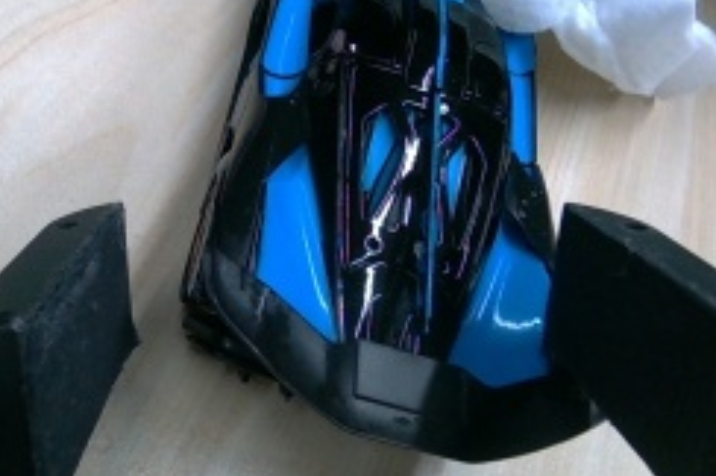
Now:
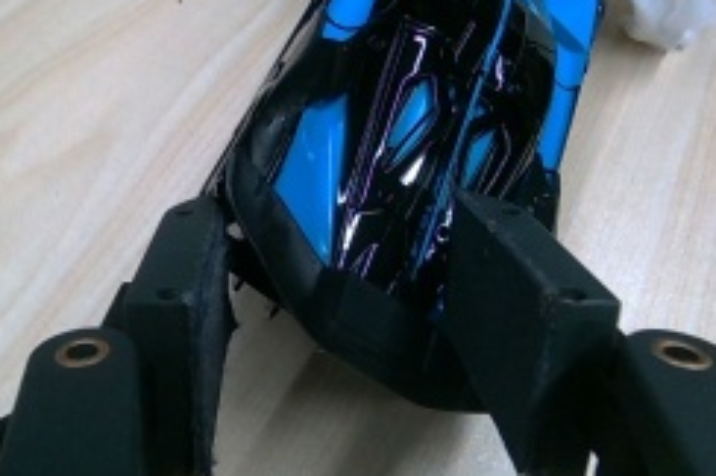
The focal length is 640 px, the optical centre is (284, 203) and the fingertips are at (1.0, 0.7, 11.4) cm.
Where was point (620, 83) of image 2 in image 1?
[621, 124]
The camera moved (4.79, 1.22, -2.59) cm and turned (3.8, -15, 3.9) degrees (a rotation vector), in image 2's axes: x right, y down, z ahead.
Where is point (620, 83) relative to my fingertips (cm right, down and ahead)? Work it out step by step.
In image 1: (621, 124)
Lens distortion: small
With the camera's turn undone = (621, 124) rotated by (-3.8, 15, -3.9) degrees = (865, 122)
Disparity in x = 865 - 620 = 245 px
Pixels from centre = 865 - 284 = 581 px
Depth = (focal length * move right - pixels from centre * move ahead) / disparity = (640 * 4.79 - 581 * (-2.59)) / 245 = (3065.6 - (-1504.79)) / 245 = 4570.39 / 245 = 18.7 cm
Right of the camera = (x - centre x) * depth / focal length = (620 - 284) * 18.7 / 640 = 9.8 cm
Down from the camera = (y - centre y) * depth / focal length = (83 - 203) * 18.7 / 640 = -3.5 cm
From the fingertips = (right, down, depth) - fingertips = (9.8, -3.5, 18.7) - (1.0, 0.7, 11.4) = (8.8, -4.2, 7.3) cm
Between the fingers? no
